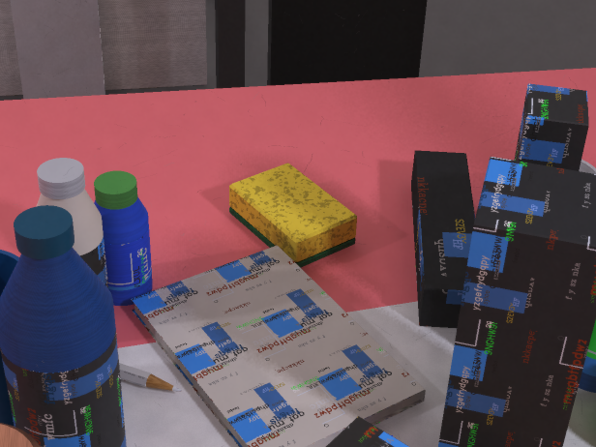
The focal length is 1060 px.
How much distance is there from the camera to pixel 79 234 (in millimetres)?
704

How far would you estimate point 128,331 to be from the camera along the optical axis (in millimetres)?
772

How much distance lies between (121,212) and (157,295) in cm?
7.3

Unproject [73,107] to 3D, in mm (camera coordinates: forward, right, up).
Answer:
(1027, -217, 112)

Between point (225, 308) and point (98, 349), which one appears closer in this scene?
point (98, 349)

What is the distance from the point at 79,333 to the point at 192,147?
1.407ft

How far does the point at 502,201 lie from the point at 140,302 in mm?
315

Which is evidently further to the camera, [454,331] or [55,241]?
[454,331]

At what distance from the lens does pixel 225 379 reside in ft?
2.358

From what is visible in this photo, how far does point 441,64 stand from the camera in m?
2.879

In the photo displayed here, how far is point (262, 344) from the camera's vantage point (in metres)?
0.747

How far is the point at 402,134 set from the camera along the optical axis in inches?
39.62

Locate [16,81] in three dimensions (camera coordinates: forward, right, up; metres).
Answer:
(2.640, -0.697, 0.351)

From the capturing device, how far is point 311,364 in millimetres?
733

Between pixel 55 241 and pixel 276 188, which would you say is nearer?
pixel 55 241

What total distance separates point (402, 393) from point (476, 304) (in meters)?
0.149

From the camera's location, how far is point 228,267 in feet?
2.679
